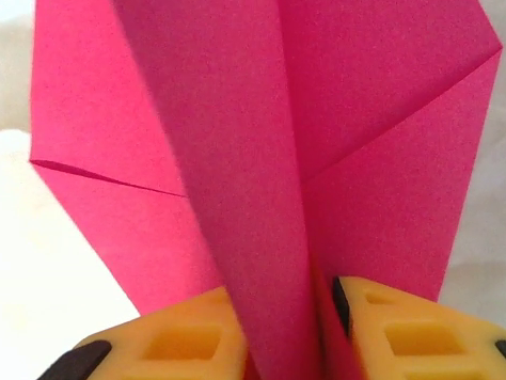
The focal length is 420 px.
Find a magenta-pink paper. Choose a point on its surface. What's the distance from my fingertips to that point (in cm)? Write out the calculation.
Where the fingertips would meet: at (304, 296), depth ≈ 9.3 cm
Magenta-pink paper: at (280, 68), depth ≈ 8.2 cm
Forward = object depth - fingertip depth = 8.2 - 9.3 = -1.1 cm
Right of the fingertips ≈ -0.5 cm
Down from the fingertips ≈ -4.9 cm
Total distance = sqrt(forward^2 + right^2 + down^2) = sqrt((-1.1)^2 + (-0.5)^2 + (-4.9)^2) = 5.0 cm
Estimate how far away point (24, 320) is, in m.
0.099
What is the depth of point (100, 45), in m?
0.089
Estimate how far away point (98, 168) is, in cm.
9.3
